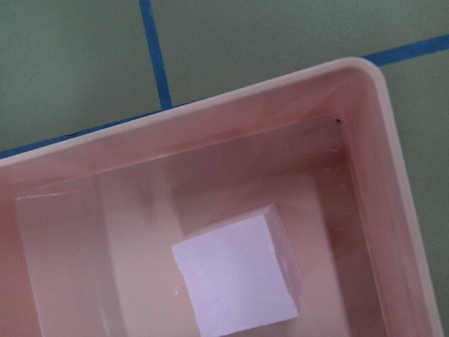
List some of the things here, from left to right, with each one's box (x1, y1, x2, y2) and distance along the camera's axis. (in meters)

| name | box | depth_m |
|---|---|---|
| pink plastic bin | [0, 58, 443, 337] | 0.288 |
| pink foam cube | [172, 204, 302, 337] | 0.191 |

